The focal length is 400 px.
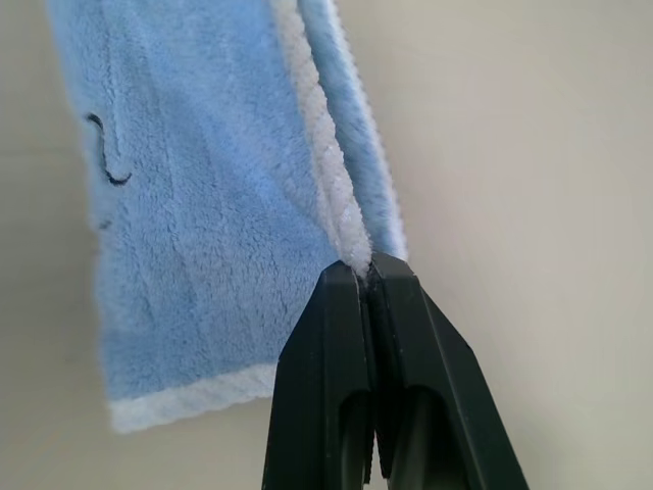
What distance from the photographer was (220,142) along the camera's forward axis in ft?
0.40

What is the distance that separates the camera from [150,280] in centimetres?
11.1

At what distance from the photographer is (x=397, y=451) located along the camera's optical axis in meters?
0.06

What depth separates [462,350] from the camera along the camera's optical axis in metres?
0.07

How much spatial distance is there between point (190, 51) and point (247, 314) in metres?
0.09

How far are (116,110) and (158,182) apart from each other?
0.091 ft

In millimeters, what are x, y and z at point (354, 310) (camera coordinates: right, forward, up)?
(6, 70, -11)

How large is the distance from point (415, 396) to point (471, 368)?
0.01m

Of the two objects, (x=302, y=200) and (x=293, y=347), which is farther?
(x=302, y=200)

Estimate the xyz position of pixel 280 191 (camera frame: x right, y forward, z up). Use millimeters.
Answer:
(-12, 118, 16)

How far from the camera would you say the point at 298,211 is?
0.384 ft

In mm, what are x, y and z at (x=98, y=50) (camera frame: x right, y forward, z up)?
(-71, 127, 62)

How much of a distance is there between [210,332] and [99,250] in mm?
40

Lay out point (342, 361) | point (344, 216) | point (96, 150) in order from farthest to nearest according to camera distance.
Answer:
point (96, 150) → point (344, 216) → point (342, 361)

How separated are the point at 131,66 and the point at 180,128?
0.03 meters

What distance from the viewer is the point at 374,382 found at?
6.4 cm

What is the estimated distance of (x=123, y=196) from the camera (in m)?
0.12

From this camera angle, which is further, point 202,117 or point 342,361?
point 202,117

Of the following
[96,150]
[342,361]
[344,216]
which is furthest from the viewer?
[96,150]

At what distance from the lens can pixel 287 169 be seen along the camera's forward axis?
119 mm

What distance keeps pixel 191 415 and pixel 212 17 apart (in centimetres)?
12.4

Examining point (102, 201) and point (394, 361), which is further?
point (102, 201)

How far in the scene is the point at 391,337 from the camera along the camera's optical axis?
0.06 meters
